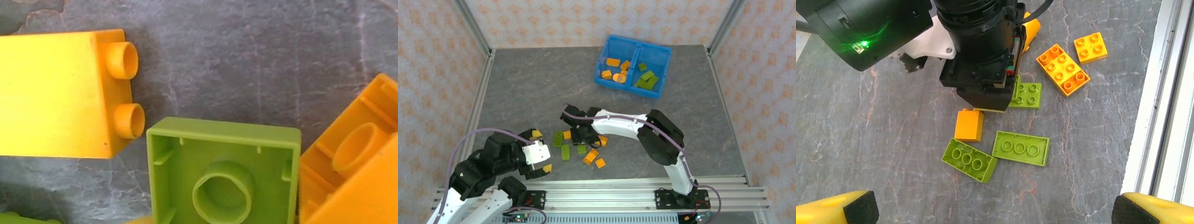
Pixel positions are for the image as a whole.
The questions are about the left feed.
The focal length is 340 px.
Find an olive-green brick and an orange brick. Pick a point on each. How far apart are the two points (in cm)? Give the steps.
Olive-green brick: pixel (223, 213), depth ≈ 8.1 cm
Orange brick: pixel (42, 94), depth ≈ 8.3 cm
Offset across the image ≈ 5.3 cm
Depth offset = 8.3 − 8.1 = 0.2 cm
Straight-line distance = √(offset across the image² + depth offset²) = √(5.3² + 0.2²) = 5.3 cm
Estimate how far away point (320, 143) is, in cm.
8.6
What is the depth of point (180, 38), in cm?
8.9
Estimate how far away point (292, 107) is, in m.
0.089
